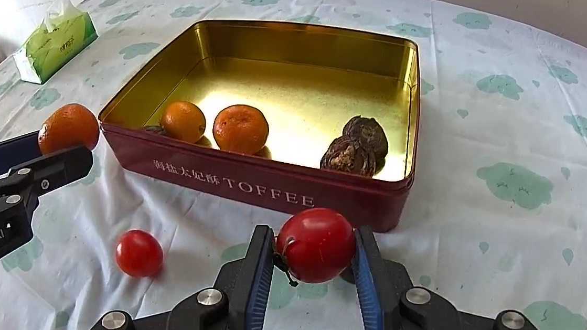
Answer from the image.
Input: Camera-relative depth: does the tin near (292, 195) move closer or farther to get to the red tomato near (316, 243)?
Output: closer
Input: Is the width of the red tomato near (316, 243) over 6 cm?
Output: no
